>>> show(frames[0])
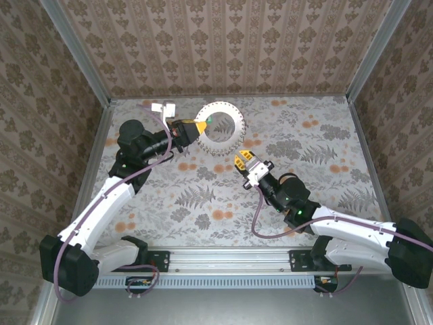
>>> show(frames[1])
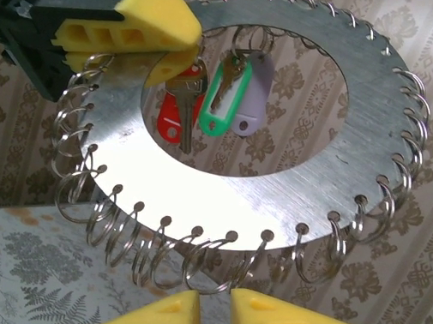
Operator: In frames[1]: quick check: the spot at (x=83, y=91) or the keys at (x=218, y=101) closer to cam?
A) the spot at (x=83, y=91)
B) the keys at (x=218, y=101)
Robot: A
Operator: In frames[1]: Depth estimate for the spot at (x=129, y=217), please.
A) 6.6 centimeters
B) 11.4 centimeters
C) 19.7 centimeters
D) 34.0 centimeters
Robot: B
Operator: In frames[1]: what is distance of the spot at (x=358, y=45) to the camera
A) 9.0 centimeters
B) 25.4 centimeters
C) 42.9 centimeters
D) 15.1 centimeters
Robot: D
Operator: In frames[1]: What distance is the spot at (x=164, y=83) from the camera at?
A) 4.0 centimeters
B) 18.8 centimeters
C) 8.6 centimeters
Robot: B
